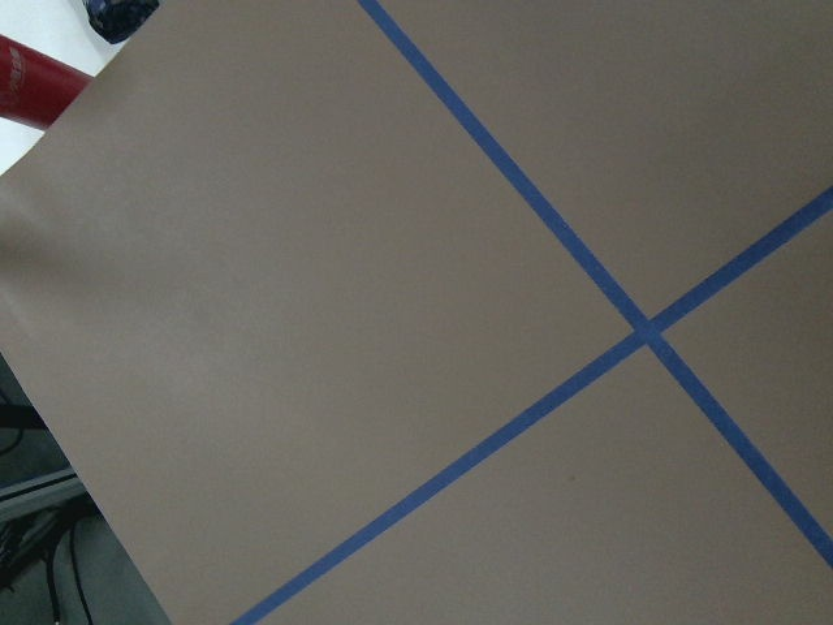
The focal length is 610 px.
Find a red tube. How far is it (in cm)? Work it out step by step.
Location: (39, 85)
Edge pixels: (16, 121), (46, 56)
Size in pixels = sqrt((46 - 16)^2 + (121 - 56)^2) = 72 px
Actual size ≈ 4.9 cm
Distance = focal length * actual size / size in pixels = 610 * 4.9 / 72 = 41.5 cm
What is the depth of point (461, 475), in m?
0.370
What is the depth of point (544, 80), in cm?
34.9
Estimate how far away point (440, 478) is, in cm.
37.2
